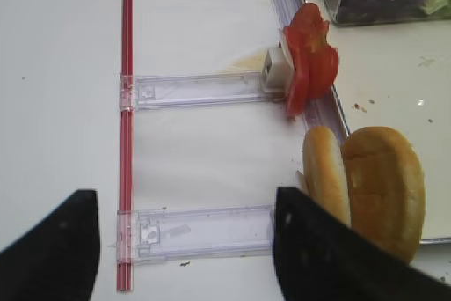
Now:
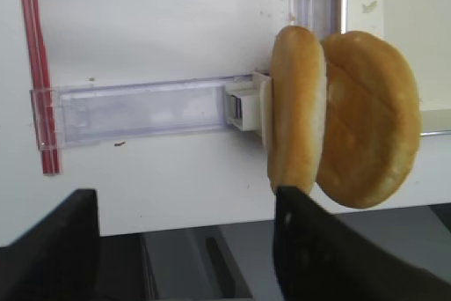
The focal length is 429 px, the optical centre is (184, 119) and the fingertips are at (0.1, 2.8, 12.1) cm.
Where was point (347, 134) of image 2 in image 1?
[373, 197]
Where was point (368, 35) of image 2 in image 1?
[366, 128]
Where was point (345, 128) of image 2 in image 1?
[371, 195]
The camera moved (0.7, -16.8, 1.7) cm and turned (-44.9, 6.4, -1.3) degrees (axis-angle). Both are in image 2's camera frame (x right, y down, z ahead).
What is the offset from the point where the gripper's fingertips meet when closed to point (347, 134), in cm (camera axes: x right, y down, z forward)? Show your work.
In image 1: (373, 197)
Lens distortion: small
With the camera's turn undone = (373, 197) rotated by (44.9, -6.4, 1.3) degrees = (347, -167)
Shift in y = -167 - 134 = -301 px
Pixels from centre = -167 - 119 = -286 px
Depth = (focal length * move down - pixels from centre * move ahead) / shift = (429 * (-16.8) - (-286) * 1.7) / (-301) = (-7207.2 - (-486.2)) / (-301) = -6721 / (-301) = 22.3 cm
Right of the camera = (x - centre x) * depth / focal length = (347 - 184) * 22.3 / 429 = 8.5 cm
Down from the camera = (y - centre y) * depth / focal length = (134 - 119) * 22.3 / 429 = 0.8 cm
From the fingertips = (right, down, depth) - fingertips = (8.5, 0.8, 22.3) - (0.1, 2.8, 12.1) = (8.4, -2.0, 10.2) cm
If I closed now, would that point be between the fingertips? no
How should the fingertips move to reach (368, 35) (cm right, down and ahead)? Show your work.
In image 1: (366, 128)
Lens distortion: small
With the camera's turn undone = (366, 128) rotated by (44.9, -6.4, 1.3) degrees = (368, -274)
Shift in y = -274 - 35 = -309 px
Pixels from centre = -274 - 119 = -393 px
Depth = (focal length * move down - pixels from centre * move ahead) / shift = (429 * (-16.8) - (-393) * 1.7) / (-309) = (-7207.2 - (-668.1)) / (-309) = -6539.1 / (-309) = 21.2 cm
Right of the camera = (x - centre x) * depth / focal length = (368 - 184) * 21.2 / 429 = 9.1 cm
Down from the camera = (y - centre y) * depth / focal length = (35 - 119) * 21.2 / 429 = -4.2 cm
From the fingertips = (right, down, depth) - fingertips = (9.1, -4.2, 21.2) - (0.1, 2.8, 12.1) = (9.0, -7.0, 9.1) cm
If I closed now, would that point be between the fingertips? no
